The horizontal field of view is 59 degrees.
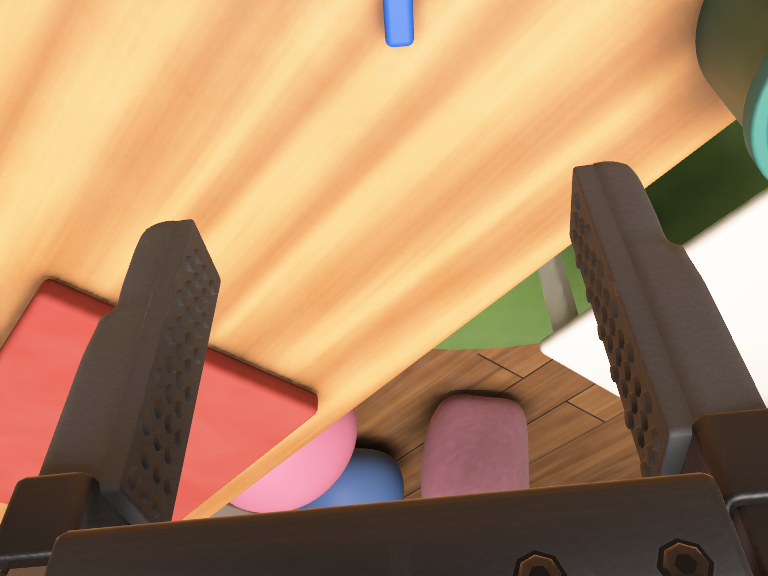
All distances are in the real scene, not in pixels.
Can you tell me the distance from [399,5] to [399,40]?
1.4 cm

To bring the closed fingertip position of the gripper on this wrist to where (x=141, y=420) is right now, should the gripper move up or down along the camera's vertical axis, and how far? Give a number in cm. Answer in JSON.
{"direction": "down", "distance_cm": 3.1}

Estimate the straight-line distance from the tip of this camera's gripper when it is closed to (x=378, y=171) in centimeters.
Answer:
21.8

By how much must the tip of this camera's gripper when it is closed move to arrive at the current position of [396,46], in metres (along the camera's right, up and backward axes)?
(0.005, 0.089, -0.155)

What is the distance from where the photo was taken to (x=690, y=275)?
0.321 feet

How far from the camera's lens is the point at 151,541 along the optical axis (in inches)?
2.80

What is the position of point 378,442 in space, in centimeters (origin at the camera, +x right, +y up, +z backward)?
(-1.2, -34.9, -154.8)

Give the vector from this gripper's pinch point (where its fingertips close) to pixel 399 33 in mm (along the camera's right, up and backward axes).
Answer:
(6, 92, -150)

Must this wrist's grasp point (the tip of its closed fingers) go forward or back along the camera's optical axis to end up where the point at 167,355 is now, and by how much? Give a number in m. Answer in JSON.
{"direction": "back", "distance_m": 0.021}

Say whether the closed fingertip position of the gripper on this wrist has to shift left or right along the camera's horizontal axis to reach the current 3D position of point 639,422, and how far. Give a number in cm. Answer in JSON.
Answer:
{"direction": "right", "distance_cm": 3.4}

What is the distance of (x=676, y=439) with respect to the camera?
0.083 metres

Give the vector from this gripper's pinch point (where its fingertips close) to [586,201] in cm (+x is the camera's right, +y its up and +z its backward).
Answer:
(3.3, 0.3, 1.7)

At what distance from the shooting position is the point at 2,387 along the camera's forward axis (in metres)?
0.437

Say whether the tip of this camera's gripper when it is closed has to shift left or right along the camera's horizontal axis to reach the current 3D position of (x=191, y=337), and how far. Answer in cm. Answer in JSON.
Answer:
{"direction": "left", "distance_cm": 3.3}

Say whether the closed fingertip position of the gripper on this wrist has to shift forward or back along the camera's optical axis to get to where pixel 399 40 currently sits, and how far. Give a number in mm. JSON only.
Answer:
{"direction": "forward", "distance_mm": 152}

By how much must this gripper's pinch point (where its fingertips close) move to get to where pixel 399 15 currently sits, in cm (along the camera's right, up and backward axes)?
(0.6, 9.7, -14.4)

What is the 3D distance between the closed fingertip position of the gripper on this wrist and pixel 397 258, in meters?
0.256

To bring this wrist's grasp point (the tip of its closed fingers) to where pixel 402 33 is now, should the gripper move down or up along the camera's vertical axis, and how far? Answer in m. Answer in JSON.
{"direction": "up", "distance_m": 0.092}
